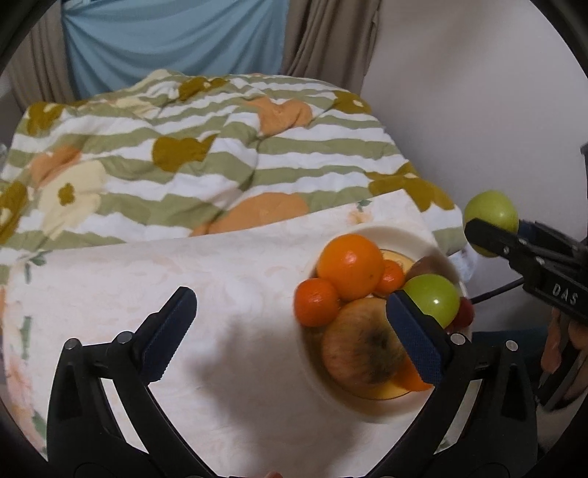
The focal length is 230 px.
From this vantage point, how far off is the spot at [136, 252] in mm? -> About 207 mm
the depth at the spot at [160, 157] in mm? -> About 485 mm
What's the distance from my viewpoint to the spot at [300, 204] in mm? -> About 447 mm
